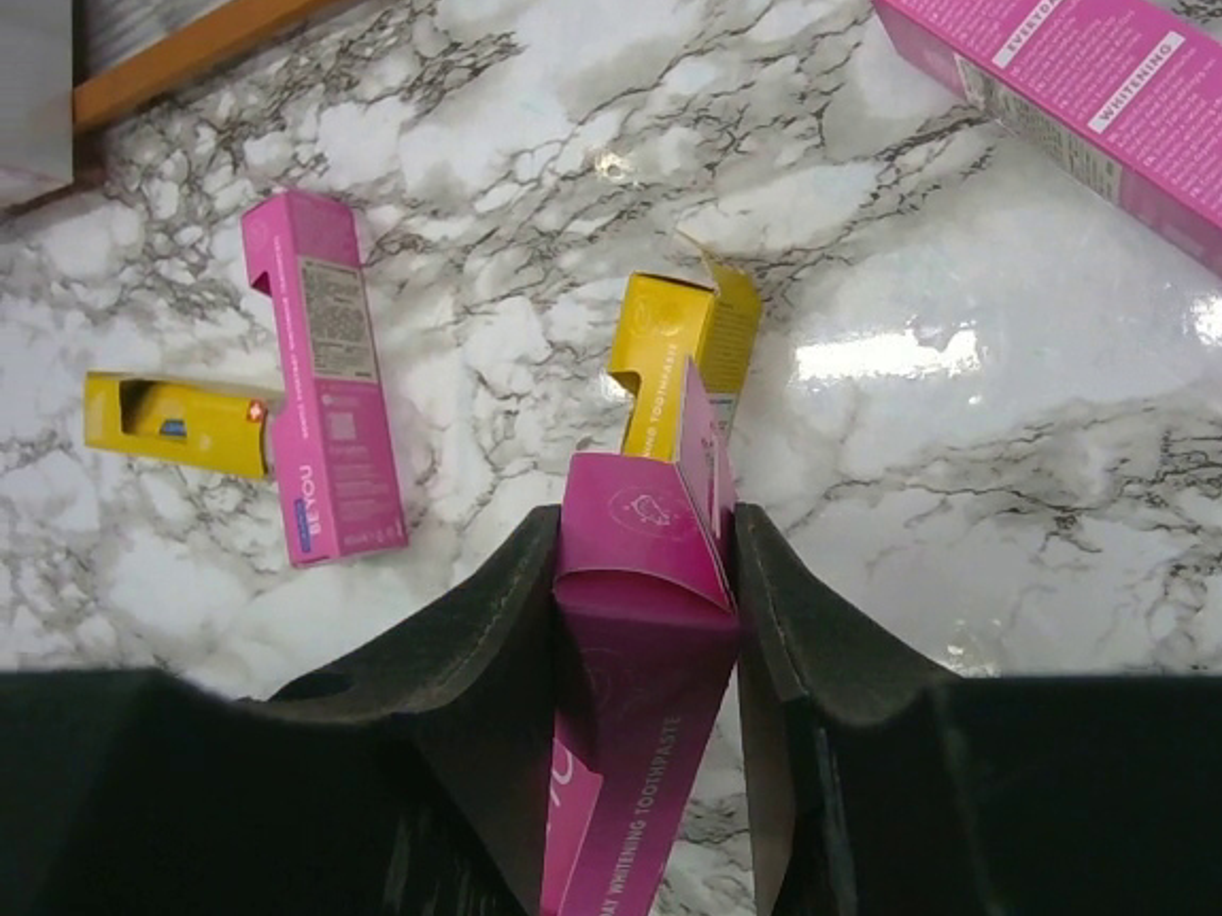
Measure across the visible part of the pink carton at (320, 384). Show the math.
Real size ~ 15.8 cm
Edge pixels: (288, 191), (349, 556)
Size in pixels = sqrt((349 - 288)**2 + (556 - 191)**2) = 370 px
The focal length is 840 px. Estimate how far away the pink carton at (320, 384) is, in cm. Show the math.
Distance = focal length * real size / size in pixels = 840 * 15.8 / 370 = 35.9 cm
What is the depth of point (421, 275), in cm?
36.3
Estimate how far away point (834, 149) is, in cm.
27.2
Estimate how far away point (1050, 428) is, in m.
0.239
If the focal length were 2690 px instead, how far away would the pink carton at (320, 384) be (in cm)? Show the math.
Distance = focal length * real size / size in pixels = 2690 * 15.8 / 370 = 114.9 cm
